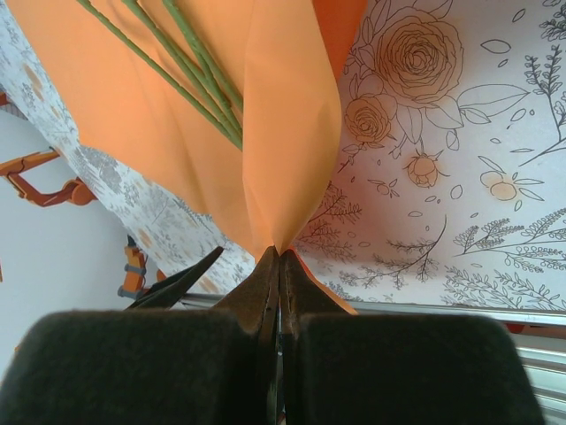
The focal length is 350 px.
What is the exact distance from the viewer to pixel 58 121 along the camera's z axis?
1.832 feet

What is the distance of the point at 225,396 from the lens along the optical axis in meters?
0.037

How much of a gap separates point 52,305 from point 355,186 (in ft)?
2.425

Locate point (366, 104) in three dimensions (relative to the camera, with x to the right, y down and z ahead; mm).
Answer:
(42, -55, 179)

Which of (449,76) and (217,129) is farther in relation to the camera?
(217,129)

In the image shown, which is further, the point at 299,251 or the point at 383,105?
the point at 299,251

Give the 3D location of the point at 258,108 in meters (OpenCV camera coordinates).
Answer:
(-0.010, -0.040, 0.137)

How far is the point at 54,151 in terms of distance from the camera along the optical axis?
0.756 metres

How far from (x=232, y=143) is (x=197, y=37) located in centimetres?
7.7

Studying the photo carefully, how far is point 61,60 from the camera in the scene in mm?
393

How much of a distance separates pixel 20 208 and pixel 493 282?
2.735 feet

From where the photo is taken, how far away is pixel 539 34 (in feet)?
0.389

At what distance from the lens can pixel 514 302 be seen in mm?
196

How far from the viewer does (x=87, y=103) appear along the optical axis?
0.423 metres

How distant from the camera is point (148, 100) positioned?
0.312m

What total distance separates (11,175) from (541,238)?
0.876 m

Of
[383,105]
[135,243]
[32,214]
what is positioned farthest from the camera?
[135,243]
